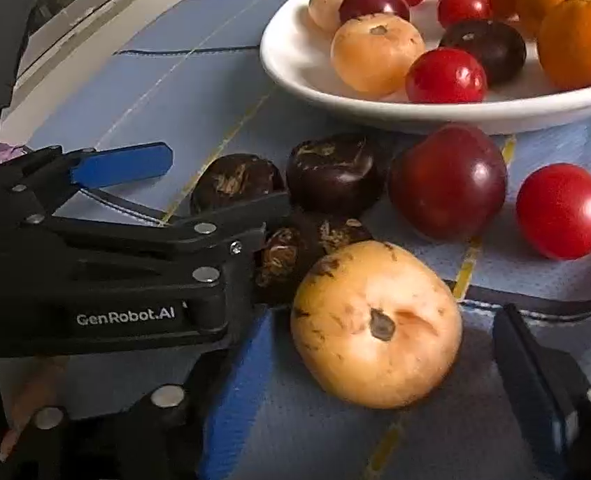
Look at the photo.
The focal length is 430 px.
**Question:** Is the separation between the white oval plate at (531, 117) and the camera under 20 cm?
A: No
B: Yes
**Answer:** B

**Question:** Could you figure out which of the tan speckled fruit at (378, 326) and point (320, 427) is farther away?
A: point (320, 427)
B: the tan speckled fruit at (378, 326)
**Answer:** A

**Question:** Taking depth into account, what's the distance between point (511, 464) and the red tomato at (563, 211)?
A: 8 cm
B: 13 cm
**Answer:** A

